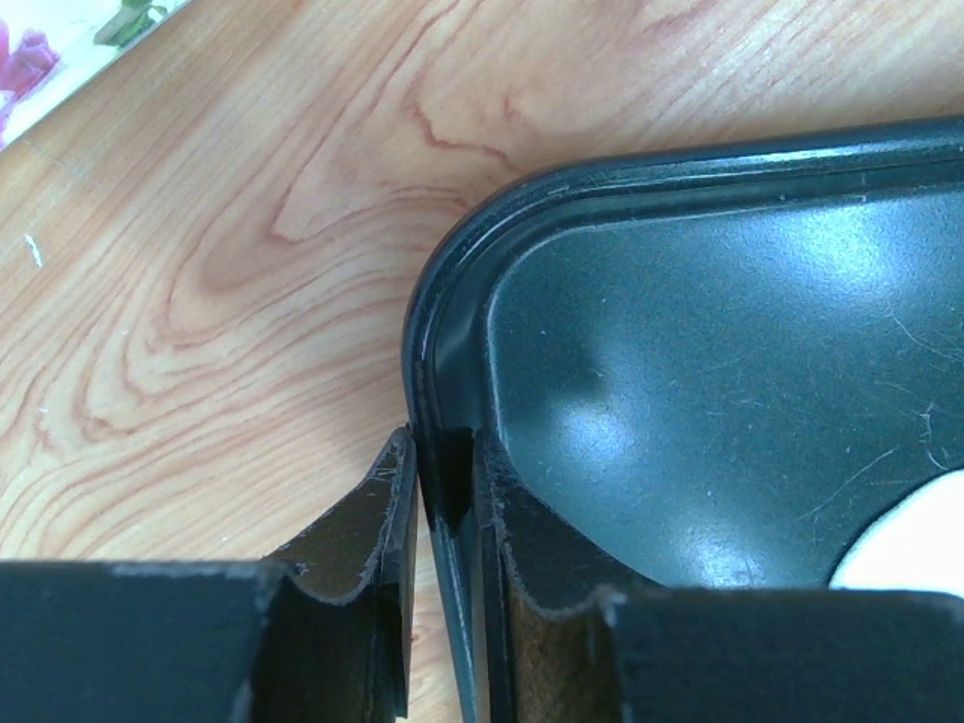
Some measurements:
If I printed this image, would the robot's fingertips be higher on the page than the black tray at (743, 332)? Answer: no
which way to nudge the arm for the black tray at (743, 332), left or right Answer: right
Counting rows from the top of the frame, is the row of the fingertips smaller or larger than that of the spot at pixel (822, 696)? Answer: smaller
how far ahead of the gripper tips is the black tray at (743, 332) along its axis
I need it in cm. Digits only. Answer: 1.6
